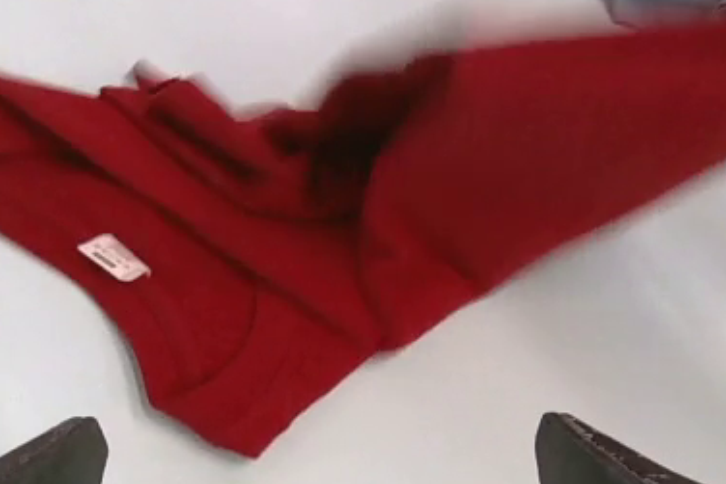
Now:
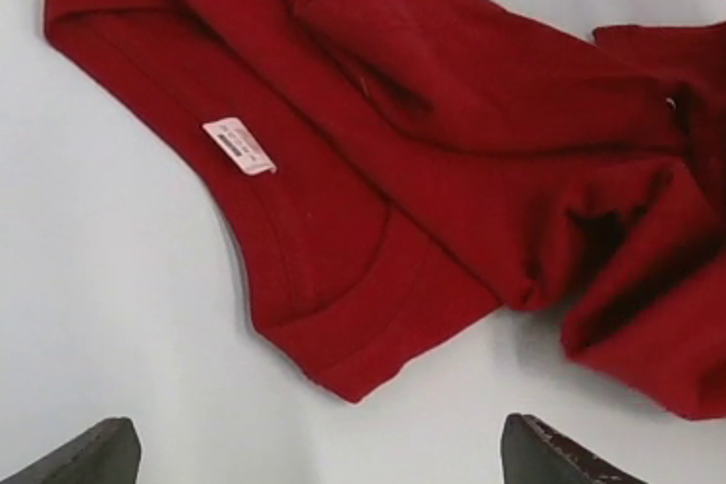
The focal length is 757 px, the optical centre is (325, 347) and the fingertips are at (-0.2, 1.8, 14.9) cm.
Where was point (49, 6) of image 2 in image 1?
out of view
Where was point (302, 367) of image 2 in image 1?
[200, 433]
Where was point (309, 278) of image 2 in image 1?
[195, 356]
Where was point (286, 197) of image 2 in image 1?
[163, 293]
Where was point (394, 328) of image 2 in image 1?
[279, 386]
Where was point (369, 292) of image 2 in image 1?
[251, 359]
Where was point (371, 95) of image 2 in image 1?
[221, 185]
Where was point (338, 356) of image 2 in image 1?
[232, 418]
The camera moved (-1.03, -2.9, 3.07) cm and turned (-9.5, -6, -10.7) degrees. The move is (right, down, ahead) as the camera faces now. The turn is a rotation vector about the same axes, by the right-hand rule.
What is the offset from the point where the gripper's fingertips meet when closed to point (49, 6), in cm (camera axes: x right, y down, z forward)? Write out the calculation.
Same point in image 1: out of view, so can't triangulate
Estimated depth ≈ 28.1 cm
Right of the camera ≈ -10.4 cm
Down from the camera ≈ -12.8 cm
Offset = (right, down, depth) - fingertips = (-10.4, -12.8, 28.1) - (-0.2, 1.8, 14.9) = (-10.2, -14.6, 13.2) cm
Between the fingers? no
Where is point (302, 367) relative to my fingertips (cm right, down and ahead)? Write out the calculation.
Same point in image 1: (200, 433)
Lens distortion: small
Corrected for the turn = (200, 433) rotated by (9.5, 6, 10.7) degrees = (278, 290)
Parallax in y = 290 - 367 = -77 px
Pixels from centre = 290 - 347 = -57 px
Depth = (focal length * move down - pixels from centre * move ahead) / parallax = (757 * (-2.9) - (-57) * 3.07) / (-77) = (-2195.3 - (-174.99)) / (-77) = -2020.31 / (-77) = 26.2 cm
Right of the camera = (x - centre x) * depth / focal length = (302 - 325) * 26.2 / 757 = -0.8 cm
Down from the camera = (y - centre y) * depth / focal length = (367 - 347) * 26.2 / 757 = 0.7 cm
Offset = (right, down, depth) - fingertips = (-0.8, 0.7, 26.2) - (-0.2, 1.8, 14.9) = (-0.6, -1.1, 11.3) cm
Between the fingers? no
